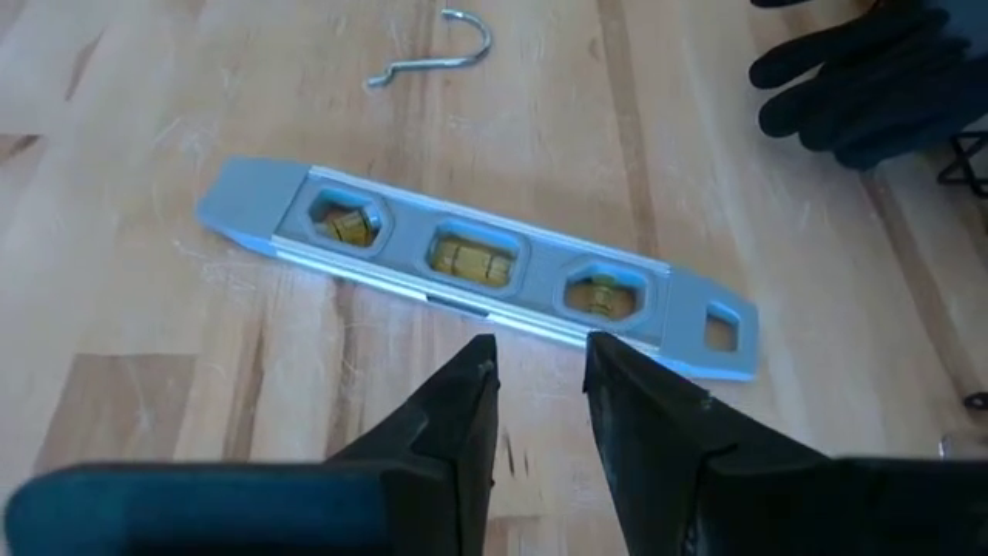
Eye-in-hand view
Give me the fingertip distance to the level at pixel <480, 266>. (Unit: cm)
9.3 cm.
